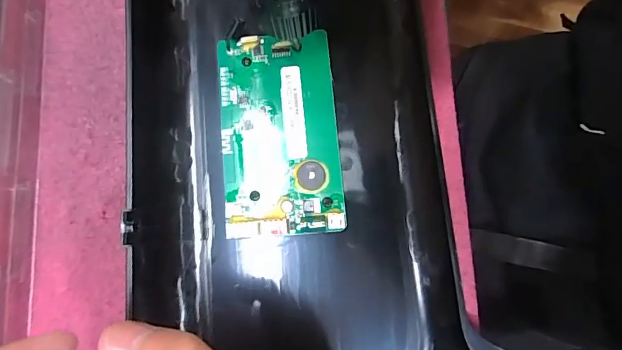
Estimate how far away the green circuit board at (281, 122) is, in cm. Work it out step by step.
Endpoints: (270, 35), (284, 235)
True span ≈ 10.4 cm
Span in the image = √((284 − 270)² + (235 − 35)²) = 200 px
Focal length ≈ 430 px
Distance from the camera = focal length × true span / span in the image = 430 × 10.4 / 200 = 22.4 cm
